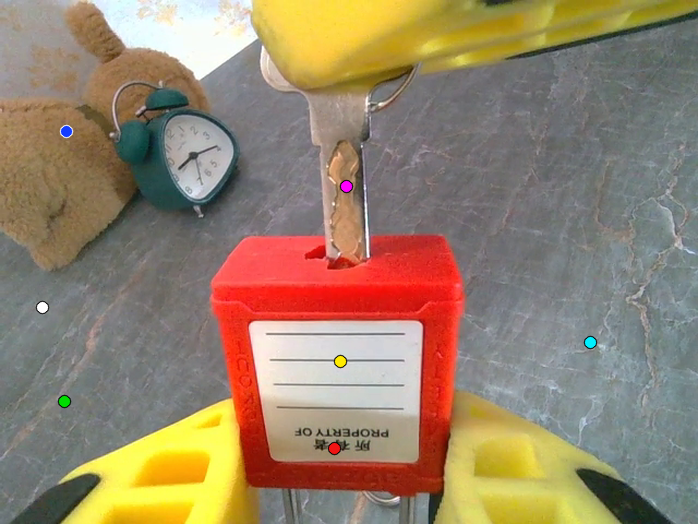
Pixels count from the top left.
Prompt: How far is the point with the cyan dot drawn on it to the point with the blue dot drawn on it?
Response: 43.4cm

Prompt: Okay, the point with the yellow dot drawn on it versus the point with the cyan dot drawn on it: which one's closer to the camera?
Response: the point with the yellow dot drawn on it

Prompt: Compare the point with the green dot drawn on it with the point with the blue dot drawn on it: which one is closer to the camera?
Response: the point with the green dot drawn on it

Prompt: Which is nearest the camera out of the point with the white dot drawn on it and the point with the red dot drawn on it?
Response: the point with the red dot drawn on it

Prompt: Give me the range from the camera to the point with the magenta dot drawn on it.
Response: 6.9cm

